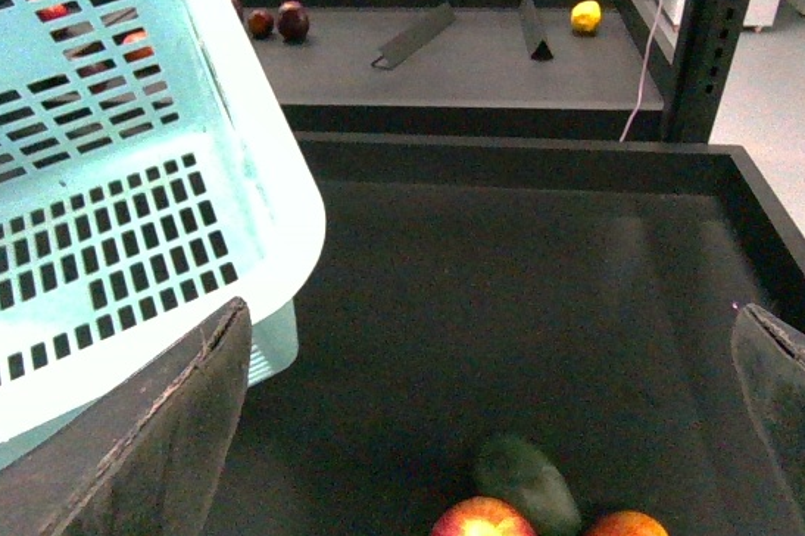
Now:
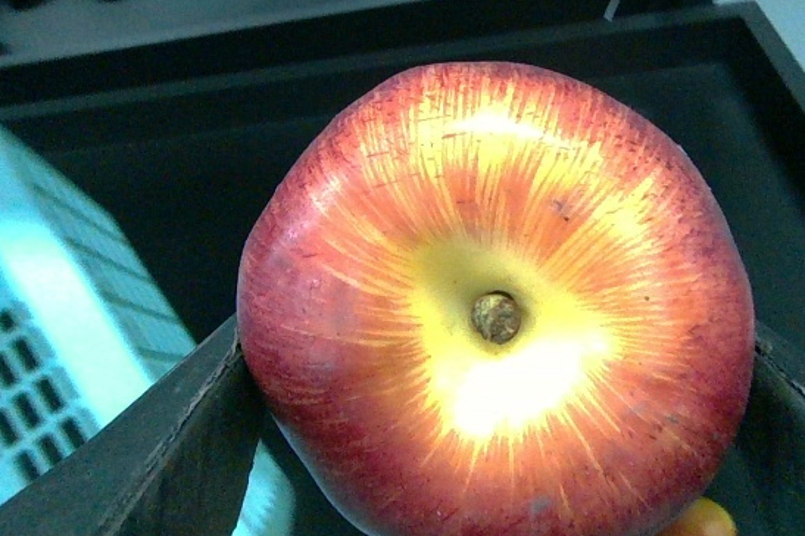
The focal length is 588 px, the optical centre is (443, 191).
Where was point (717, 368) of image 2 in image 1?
on the gripper
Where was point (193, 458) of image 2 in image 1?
on the gripper
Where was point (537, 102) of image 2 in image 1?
moved
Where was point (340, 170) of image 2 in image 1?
moved
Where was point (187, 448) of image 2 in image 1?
on the gripper
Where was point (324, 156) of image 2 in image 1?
moved
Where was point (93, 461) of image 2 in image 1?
on the gripper
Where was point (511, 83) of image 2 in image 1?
moved
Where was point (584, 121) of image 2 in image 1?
moved
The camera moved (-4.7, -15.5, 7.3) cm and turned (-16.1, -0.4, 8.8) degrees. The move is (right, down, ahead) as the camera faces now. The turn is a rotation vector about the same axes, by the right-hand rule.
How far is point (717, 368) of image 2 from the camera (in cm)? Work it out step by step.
In image 1: it moves with the camera, so can't triangulate
Depth ≈ 7.0 cm
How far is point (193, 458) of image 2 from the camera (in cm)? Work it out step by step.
In image 1: it moves with the camera, so can't triangulate
Depth ≈ 7.0 cm
